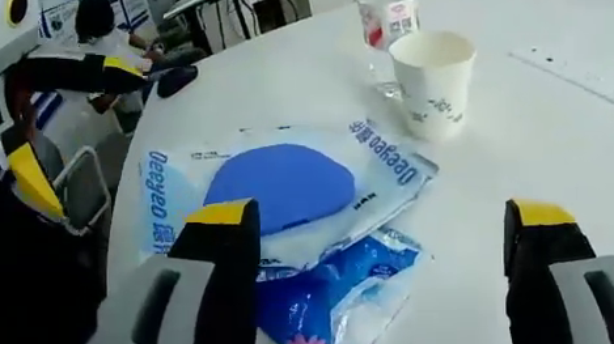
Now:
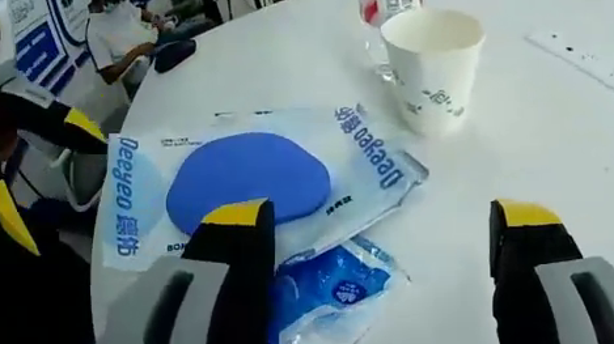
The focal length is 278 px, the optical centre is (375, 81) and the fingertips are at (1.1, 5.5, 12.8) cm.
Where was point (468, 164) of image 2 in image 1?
[469, 160]
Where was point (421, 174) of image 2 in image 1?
[433, 170]
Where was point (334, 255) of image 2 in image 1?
[365, 244]
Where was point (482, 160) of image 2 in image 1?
[481, 157]
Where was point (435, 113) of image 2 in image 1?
[438, 119]
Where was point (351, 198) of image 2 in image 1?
[375, 194]
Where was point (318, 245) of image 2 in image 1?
[352, 234]
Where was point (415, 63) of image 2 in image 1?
[420, 77]
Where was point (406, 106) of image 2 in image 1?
[411, 116]
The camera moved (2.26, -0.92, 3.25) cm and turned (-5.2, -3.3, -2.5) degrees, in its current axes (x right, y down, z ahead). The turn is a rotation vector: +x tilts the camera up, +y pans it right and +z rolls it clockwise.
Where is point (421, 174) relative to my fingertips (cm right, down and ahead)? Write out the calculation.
Same point in image 1: (433, 170)
Lens distortion: small
With the camera's turn undone = (433, 170) rotated by (5.2, 3.3, 2.5) degrees = (445, 147)
Parallax in y = 147 − 174 = -27 px
Pixels from centre = 147 − 81 = 66 px
Depth = (focal length × move down − pixels from centre × move ahead) / parallax = (278 × (-0.92) − 66 × 3.25) / (-27) = (-255.76 − 214.5) / (-27) = -470.26 / (-27) = 17.4 cm
Right of the camera ≈ 3.1 cm
Down from the camera ≈ 6.1 cm
From the fingertips = (right, down, depth) − fingertips = (3.1, 6.1, 17.4) − (1.1, 5.5, 12.8) = (2.0, 0.6, 4.6) cm
Would closing now pinch that exact spot? no
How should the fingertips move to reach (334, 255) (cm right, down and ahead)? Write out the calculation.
Same point in image 1: (365, 244)
Lens distortion: too large to triangulate
Depth by eye ≈ 13.7 cm
Right of the camera ≈ -2.4 cm
Down from the camera ≈ 10.1 cm
From the fingertips = (right, down, depth) − fingertips = (-2.4, 10.1, 13.7) − (1.1, 5.5, 12.8) = (-3.5, 4.6, 0.9) cm
Would closing now pinch that exact spot? no
